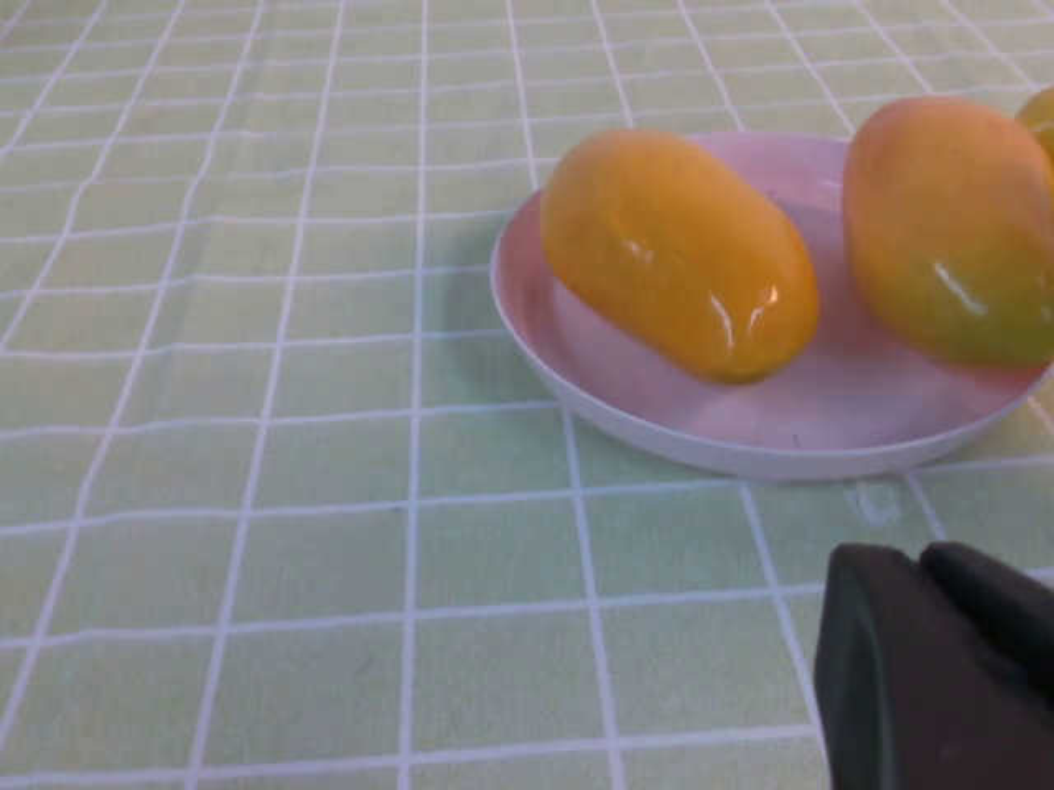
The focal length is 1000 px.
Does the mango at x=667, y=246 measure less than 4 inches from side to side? Yes
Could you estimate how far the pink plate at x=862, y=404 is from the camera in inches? 12.4 inches
